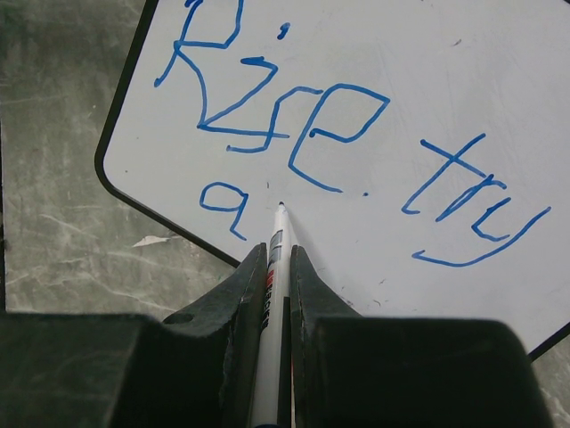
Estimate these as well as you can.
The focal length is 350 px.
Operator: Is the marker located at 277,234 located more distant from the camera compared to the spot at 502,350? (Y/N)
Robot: Y
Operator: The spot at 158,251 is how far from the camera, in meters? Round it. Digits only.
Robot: 0.27
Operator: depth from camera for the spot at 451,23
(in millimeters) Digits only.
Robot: 156
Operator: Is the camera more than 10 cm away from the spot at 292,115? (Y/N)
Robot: Y
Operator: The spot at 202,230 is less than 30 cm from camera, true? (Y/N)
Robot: Y
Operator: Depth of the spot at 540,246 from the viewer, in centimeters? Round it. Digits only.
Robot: 19
